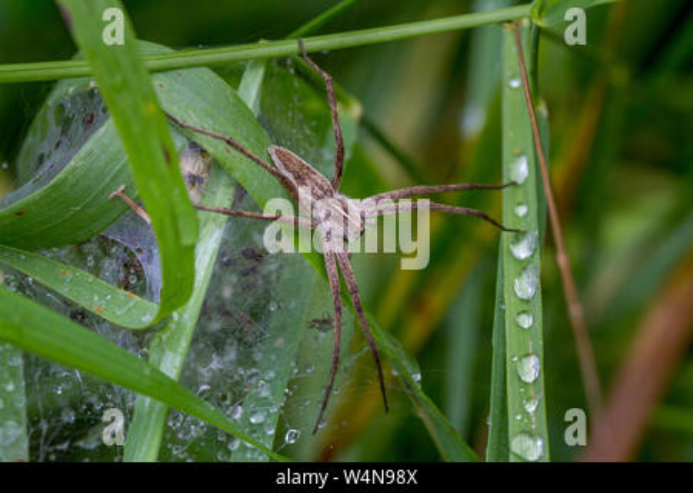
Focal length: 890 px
What's the actual width across the spider at (x=333, y=217)? I need it in millimeters. A rough figure will do.

I'd estimate 40 mm.

Find the distance between the green grass blade at (x=521, y=276) and the spider at (x=333, y=217). I need it in millimeters. A rough figure will do.

~23 mm

